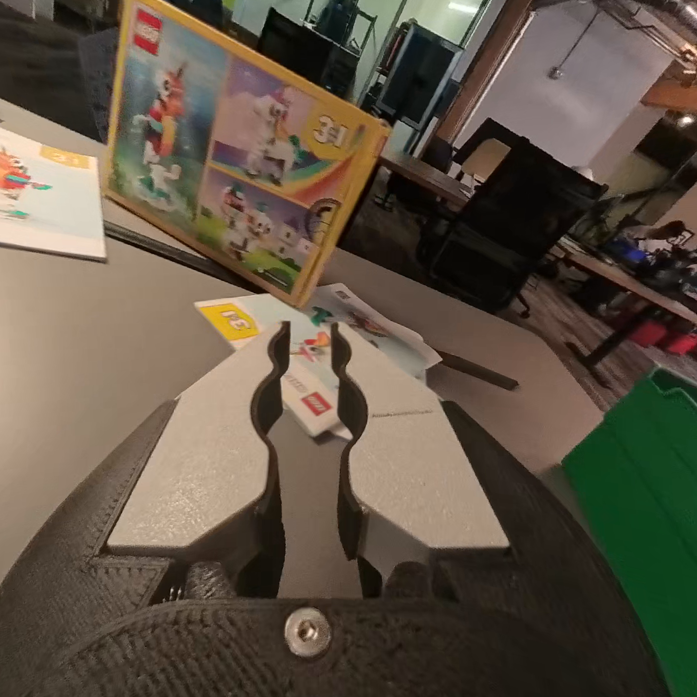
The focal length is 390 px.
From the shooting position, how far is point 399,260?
315.6 cm

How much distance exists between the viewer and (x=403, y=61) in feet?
5.53

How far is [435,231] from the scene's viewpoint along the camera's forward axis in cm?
203.6

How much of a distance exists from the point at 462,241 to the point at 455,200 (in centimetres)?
28.2

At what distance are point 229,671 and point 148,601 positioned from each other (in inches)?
0.69

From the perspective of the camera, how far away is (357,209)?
2195mm

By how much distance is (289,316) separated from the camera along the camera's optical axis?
30.7 centimetres

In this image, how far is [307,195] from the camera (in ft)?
0.90

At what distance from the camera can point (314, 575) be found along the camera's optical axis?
0.540ft

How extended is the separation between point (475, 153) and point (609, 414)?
2332 mm

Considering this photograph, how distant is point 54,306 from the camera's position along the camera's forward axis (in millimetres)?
202

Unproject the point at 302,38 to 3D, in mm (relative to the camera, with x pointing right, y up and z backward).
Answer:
(-320, 1985, -2542)

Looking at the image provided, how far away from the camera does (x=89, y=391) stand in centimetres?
17.5

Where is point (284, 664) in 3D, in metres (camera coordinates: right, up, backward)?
(-0.008, -0.038, -0.046)

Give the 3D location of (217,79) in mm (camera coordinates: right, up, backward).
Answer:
(-89, 179, -258)

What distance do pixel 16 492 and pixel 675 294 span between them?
11.883ft

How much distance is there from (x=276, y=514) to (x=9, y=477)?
0.10m

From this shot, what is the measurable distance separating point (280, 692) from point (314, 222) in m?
0.27
